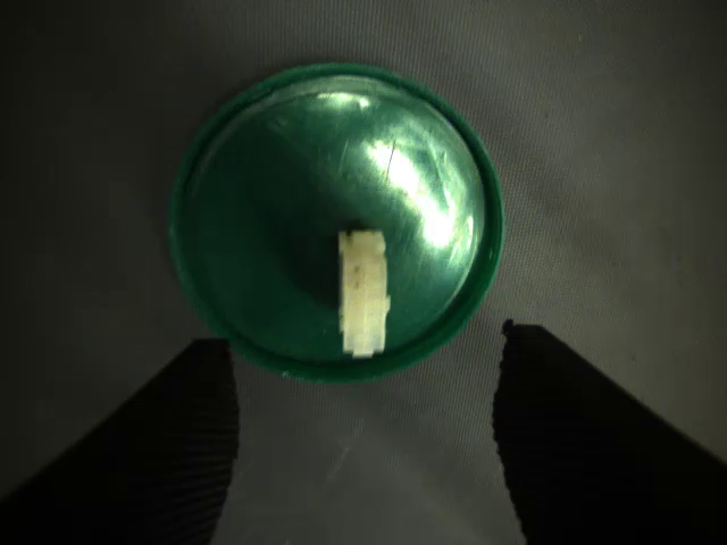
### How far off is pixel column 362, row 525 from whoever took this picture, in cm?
22.9 centimetres

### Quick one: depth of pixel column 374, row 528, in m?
0.230 metres

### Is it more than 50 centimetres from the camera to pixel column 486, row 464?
no

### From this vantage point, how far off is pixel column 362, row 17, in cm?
16.5 centimetres

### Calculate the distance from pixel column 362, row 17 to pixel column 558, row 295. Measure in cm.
9.5 centimetres

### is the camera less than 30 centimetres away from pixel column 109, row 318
yes

